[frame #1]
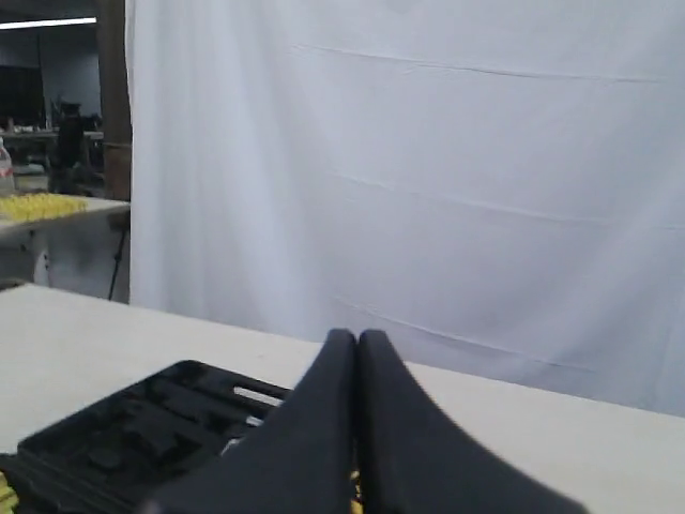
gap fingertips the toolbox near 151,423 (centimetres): 44
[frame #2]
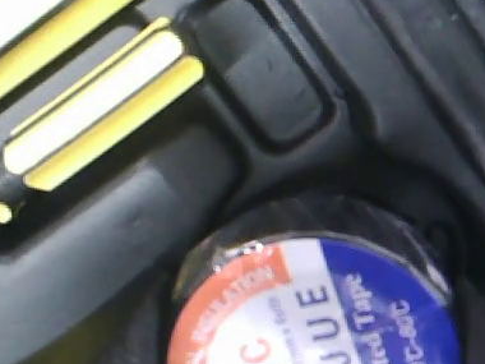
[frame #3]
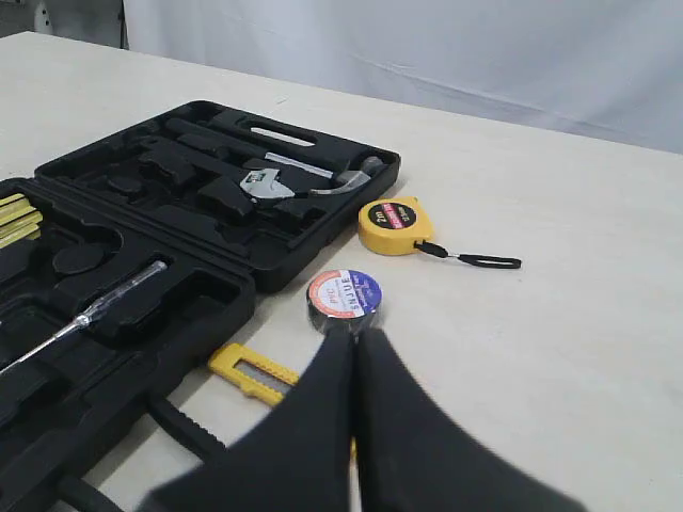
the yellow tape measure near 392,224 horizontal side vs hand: right
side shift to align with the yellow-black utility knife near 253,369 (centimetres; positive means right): -6
